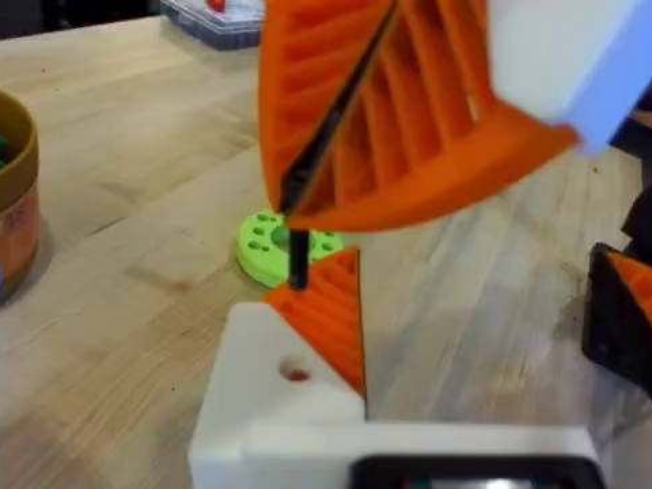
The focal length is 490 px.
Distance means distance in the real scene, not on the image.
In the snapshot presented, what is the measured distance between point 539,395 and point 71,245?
365 mm

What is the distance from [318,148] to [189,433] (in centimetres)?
21.7

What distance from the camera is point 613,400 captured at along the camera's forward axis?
0.376 m

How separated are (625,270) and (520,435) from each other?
0.089 meters

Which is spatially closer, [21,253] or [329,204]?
[329,204]

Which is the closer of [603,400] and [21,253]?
[21,253]

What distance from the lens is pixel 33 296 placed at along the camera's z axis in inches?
13.12

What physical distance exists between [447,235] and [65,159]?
362 millimetres

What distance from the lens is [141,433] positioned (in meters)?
0.279

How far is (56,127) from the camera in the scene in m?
0.487

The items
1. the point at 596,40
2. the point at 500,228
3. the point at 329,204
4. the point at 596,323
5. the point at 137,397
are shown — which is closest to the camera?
the point at 596,40

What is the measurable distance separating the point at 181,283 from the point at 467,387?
0.223 metres

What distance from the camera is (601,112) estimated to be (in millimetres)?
84

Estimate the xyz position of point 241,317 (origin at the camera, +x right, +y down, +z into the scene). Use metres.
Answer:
(-0.023, 0.020, 0.138)

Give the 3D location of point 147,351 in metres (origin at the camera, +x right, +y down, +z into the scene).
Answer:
(-0.112, 0.067, 0.321)

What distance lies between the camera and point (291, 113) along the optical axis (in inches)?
5.33

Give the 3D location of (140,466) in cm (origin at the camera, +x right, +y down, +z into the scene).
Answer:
(-9.6, 11.6, 26.6)

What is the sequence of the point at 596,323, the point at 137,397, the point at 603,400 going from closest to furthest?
the point at 137,397 < the point at 603,400 < the point at 596,323

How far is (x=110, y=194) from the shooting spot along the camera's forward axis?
0.429 meters

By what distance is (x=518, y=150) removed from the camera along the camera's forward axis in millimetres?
92

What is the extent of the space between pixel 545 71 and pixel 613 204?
0.683 m

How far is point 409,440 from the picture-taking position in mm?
82

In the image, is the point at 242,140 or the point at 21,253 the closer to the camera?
the point at 21,253
